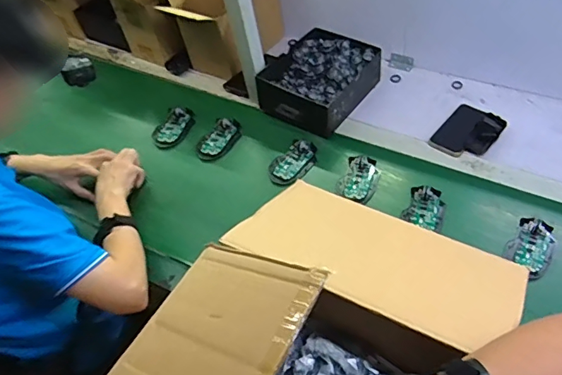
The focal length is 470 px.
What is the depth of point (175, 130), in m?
1.039
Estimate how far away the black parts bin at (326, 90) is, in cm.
108.3
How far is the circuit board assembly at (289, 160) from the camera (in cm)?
96.9
